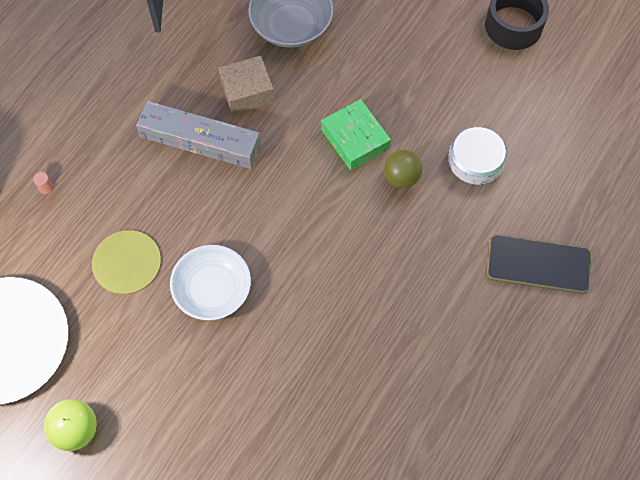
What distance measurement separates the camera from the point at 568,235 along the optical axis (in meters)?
1.347

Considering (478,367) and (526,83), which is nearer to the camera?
(478,367)

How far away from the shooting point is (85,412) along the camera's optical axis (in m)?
1.190

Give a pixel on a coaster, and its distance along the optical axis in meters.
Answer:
[126, 262], 1.325 meters

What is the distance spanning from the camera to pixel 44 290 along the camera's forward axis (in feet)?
4.224

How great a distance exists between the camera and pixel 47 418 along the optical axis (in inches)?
46.69

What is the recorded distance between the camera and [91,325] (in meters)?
1.291

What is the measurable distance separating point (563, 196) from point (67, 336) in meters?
0.746

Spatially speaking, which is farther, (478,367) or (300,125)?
(300,125)

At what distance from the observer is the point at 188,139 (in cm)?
136.9

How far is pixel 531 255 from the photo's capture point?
1326mm

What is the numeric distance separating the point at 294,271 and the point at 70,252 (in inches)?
12.90

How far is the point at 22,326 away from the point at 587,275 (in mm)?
803

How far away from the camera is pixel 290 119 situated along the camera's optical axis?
142.7 cm

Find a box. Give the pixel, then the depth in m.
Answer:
(199, 134), 1.373 m

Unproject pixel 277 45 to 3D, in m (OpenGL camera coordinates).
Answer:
(-0.067, 0.308, -1.455)

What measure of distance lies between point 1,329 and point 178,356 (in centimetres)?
25.2

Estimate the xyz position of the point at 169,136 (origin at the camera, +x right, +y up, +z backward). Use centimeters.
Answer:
(-22.6, 15.5, -137.8)

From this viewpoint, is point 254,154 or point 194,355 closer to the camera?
point 194,355
